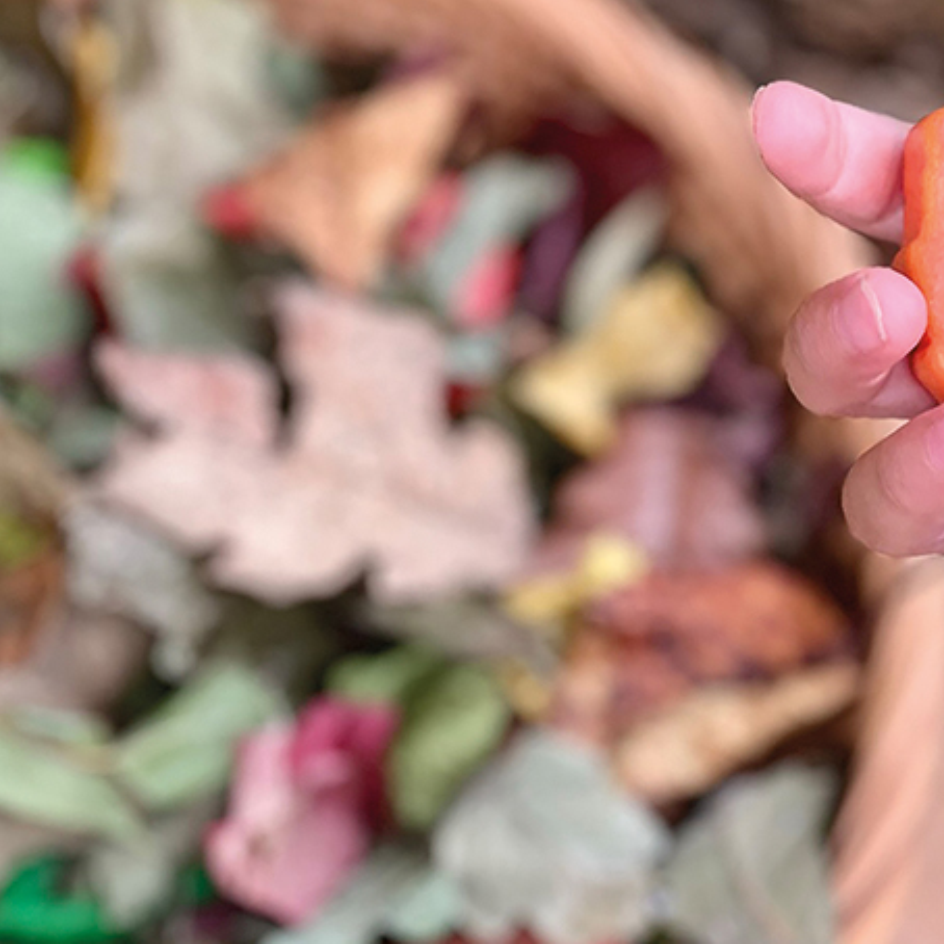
How far is the maple leaf near 327,466 located from the green dried leaf near 190,77? -> 7.9 cm.
What's the distance to the maple leaf near 327,466 from the camera position? -> 30.9 cm.
Let me know the depth of the green dried leaf near 190,77. -> 34.1 cm.
